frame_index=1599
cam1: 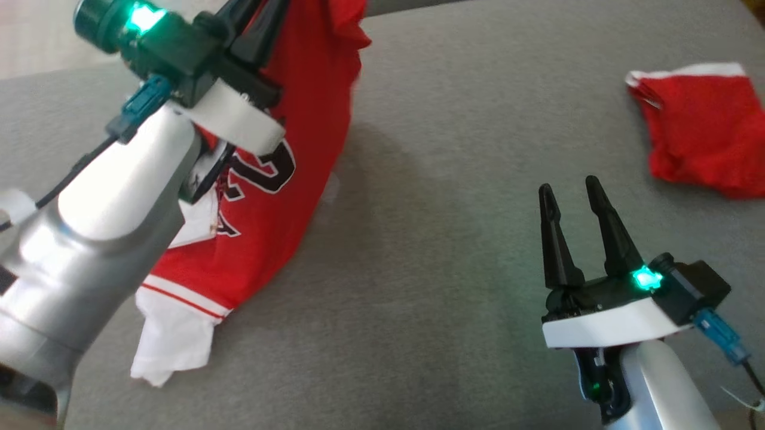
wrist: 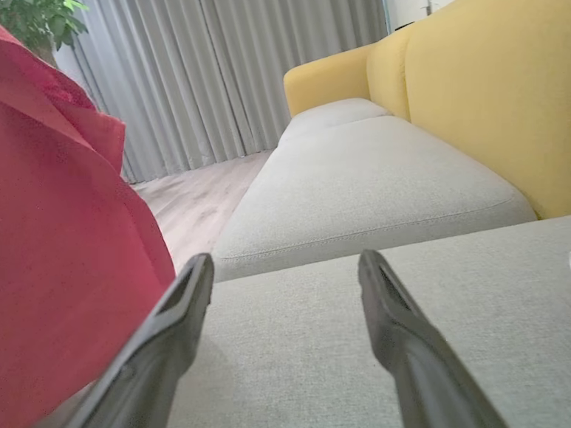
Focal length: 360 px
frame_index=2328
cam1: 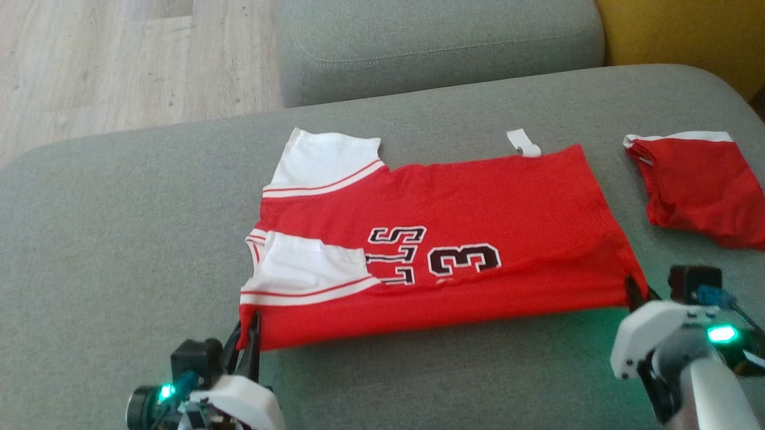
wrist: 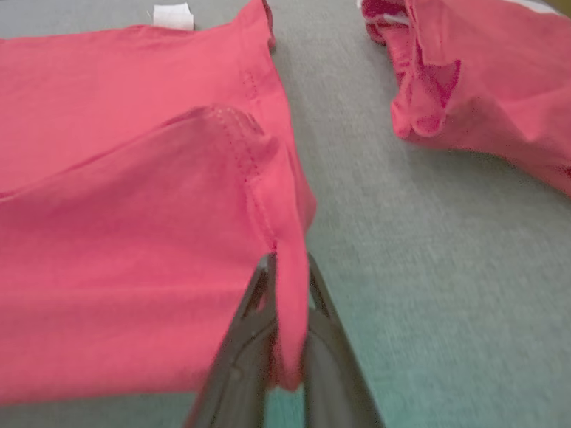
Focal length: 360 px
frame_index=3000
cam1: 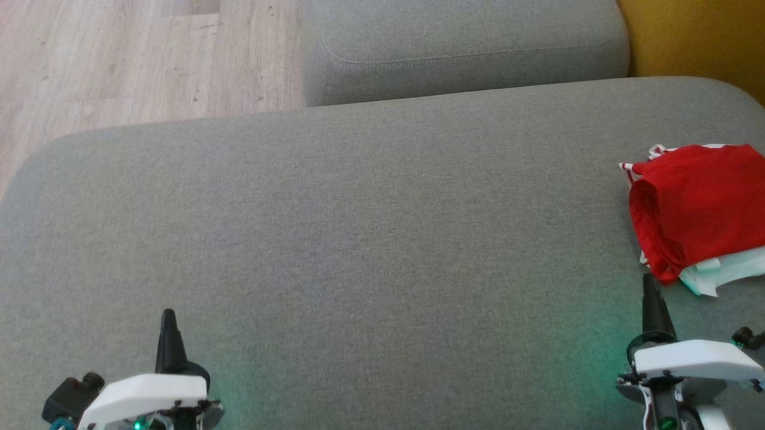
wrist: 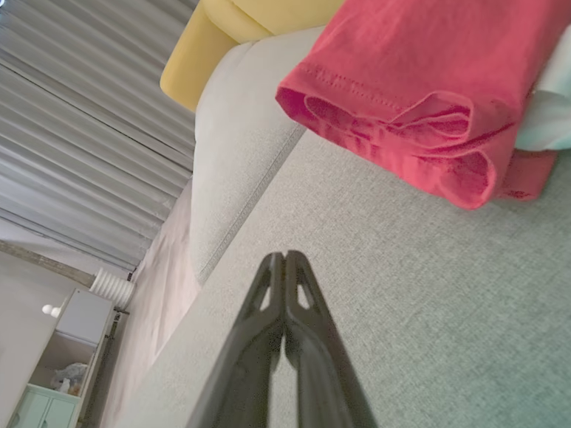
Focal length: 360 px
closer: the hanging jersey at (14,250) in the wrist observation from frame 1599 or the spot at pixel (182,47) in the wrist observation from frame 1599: The hanging jersey at (14,250) in the wrist observation from frame 1599.
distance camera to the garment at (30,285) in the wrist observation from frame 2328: 0.14 meters.
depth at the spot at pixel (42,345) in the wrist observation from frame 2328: 0.12 meters.
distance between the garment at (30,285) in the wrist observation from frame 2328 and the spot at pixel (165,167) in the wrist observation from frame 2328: 0.07 meters.
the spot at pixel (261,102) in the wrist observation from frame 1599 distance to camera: 3.62 meters.
